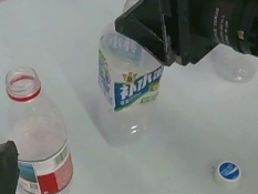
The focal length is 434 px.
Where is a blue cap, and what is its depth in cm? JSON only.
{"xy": [229, 171], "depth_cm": 52.3}
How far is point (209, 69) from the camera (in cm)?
65.8
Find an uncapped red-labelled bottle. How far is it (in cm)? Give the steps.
Position in the image: (38, 150)
Edge pixels: (8, 137), (64, 125)
Apparent span = √((64 - 8)² + (137 - 125)²) = 57 px
Physical span ≈ 5.6 cm
Distance from the camera = focal length × physical span / apparent span = 434 × 5.6 / 57 = 42.6 cm
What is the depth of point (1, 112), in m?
0.581
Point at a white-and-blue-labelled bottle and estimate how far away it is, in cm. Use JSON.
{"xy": [132, 86], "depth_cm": 45.4}
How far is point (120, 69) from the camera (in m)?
0.439
